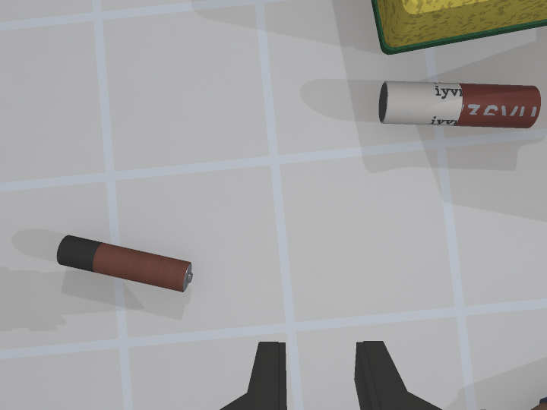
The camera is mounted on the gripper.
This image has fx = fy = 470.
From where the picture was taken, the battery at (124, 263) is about 16 centimetres away.
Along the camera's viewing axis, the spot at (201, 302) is 16 centimetres out.
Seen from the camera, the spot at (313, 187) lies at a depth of 17 centimetres.
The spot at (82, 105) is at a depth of 17 centimetres.
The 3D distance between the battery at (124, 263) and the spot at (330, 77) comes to 10 centimetres.
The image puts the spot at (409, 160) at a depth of 17 centimetres.
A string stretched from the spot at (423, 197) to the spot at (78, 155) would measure 12 centimetres.
